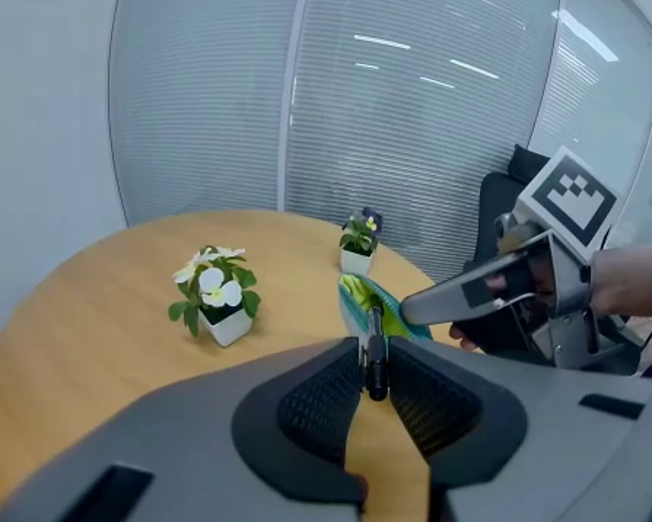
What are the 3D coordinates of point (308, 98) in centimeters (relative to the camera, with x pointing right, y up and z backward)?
(-9.4, 63.3, -74.0)

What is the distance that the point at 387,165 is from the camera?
84.0cm

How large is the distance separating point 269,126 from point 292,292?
73.0 centimetres

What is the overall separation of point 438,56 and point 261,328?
1046 millimetres

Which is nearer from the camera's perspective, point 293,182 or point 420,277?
point 420,277

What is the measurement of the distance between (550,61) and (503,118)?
0.399m

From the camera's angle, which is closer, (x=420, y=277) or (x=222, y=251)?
(x=222, y=251)

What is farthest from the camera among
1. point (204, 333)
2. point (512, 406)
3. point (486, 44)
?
point (486, 44)

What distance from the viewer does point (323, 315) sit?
0.411 m

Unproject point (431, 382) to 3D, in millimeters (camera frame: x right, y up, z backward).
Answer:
(37, -47, -72)

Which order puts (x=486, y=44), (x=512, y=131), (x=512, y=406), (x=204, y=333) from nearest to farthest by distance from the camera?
(x=512, y=406) < (x=204, y=333) < (x=486, y=44) < (x=512, y=131)

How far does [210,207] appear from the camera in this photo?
3.477 feet

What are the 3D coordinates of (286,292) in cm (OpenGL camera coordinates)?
(-7.9, -6.3, -45.2)

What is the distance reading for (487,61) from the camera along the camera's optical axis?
50.7 cm

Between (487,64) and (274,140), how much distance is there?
95.1cm

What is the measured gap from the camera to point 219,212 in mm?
698

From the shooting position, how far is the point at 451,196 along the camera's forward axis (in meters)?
0.860

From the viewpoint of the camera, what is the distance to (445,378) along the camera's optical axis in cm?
6.5

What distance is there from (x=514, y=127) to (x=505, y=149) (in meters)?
0.110

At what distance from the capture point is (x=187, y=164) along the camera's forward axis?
3.107 feet

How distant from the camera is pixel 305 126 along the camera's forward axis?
2.637ft

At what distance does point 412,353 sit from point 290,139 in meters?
0.948
